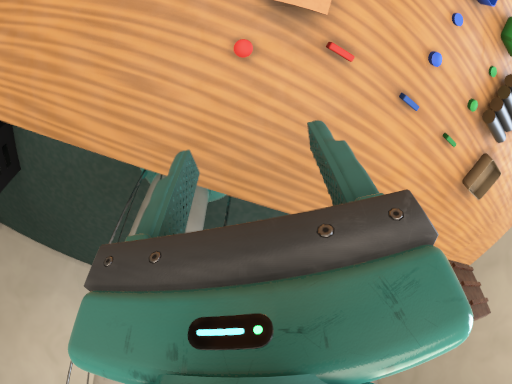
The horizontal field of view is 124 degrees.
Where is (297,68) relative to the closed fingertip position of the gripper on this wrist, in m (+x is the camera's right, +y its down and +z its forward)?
(0.054, -0.121, 0.108)

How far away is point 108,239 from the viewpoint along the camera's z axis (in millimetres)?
1717

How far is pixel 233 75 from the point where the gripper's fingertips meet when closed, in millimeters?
161

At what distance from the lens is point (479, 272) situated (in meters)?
1.65

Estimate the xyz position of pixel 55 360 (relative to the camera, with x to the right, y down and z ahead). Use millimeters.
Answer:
(-1773, 1490, 1168)

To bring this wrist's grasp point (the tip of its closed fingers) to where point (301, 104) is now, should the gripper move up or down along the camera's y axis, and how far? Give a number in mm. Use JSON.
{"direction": "up", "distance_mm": 85}

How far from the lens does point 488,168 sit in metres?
0.35

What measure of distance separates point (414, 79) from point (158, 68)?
13.55 inches

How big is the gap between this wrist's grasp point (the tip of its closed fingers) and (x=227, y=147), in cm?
18.6

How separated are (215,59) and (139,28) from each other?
0.10 metres

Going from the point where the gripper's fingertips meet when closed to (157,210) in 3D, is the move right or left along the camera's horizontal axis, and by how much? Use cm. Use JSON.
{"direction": "left", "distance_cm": 4.2}

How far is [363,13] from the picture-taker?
20.6 centimetres

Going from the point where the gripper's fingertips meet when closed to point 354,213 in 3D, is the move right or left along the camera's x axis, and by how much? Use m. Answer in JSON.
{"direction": "right", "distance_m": 0.031}

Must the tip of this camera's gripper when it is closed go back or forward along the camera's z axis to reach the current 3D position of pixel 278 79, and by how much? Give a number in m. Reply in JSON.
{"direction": "forward", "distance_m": 0.117}

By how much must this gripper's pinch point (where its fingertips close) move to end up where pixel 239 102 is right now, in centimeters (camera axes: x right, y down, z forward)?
(-1.7, -8.5, 13.6)

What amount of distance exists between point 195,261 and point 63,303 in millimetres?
2624

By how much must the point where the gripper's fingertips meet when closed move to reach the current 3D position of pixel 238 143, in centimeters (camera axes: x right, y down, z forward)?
(-2.1, -3.9, 17.6)

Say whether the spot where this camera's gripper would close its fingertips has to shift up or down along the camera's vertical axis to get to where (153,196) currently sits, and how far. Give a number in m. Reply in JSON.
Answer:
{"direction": "down", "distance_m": 0.030}

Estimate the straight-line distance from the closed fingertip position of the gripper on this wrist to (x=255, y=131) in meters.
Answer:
0.17

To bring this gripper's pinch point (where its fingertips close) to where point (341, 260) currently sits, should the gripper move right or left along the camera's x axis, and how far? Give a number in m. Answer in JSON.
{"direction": "right", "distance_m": 0.024}
